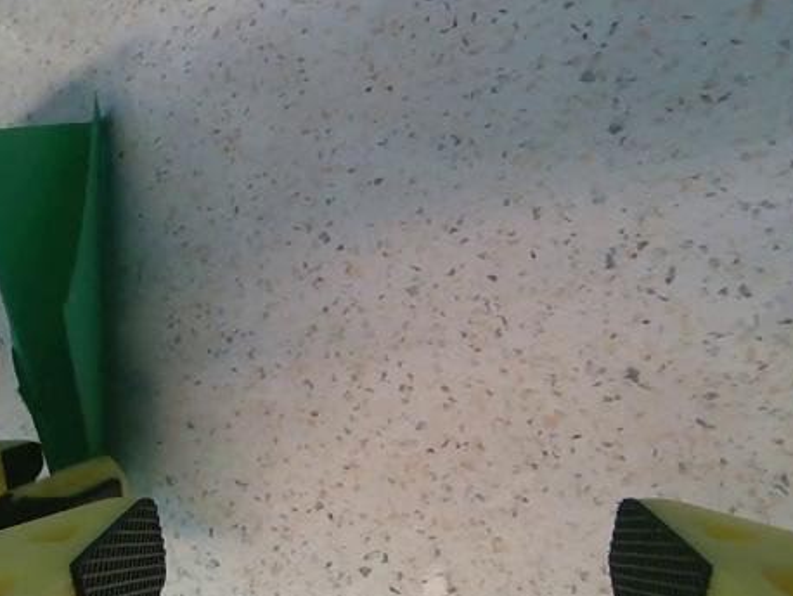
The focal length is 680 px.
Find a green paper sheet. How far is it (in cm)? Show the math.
Position in the image: (33, 175)
Opposite edges: (27, 126), (103, 409)
Size in pixels = √((103 - 27)² + (409 - 126)²) = 293 px
True size ≈ 12.3 cm
Depth = focal length · true size / size in pixels = 680 · 12.3 / 293 = 28.5 cm
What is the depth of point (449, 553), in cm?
20.9
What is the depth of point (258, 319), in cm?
25.4
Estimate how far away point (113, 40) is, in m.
0.308
